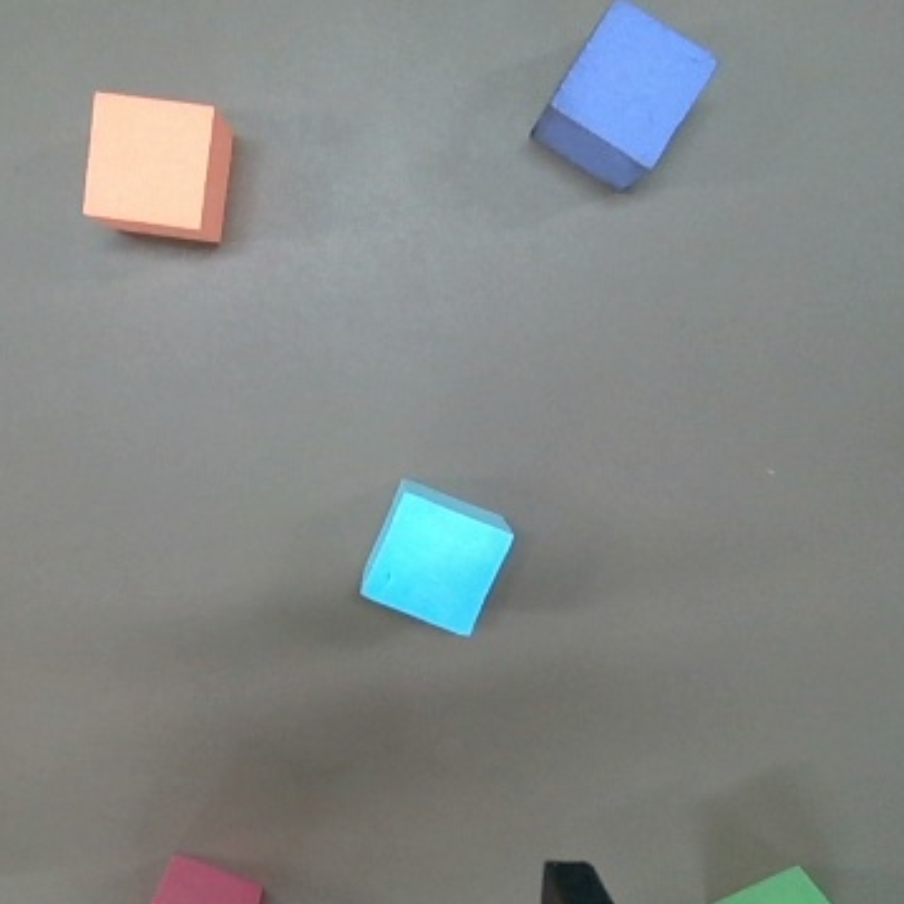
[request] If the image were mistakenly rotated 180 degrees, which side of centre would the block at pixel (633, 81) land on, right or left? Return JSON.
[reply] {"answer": "left"}
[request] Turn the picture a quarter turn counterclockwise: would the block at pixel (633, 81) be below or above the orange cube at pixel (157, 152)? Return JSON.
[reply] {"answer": "above"}
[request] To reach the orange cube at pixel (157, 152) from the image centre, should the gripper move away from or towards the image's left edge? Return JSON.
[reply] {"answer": "towards"}
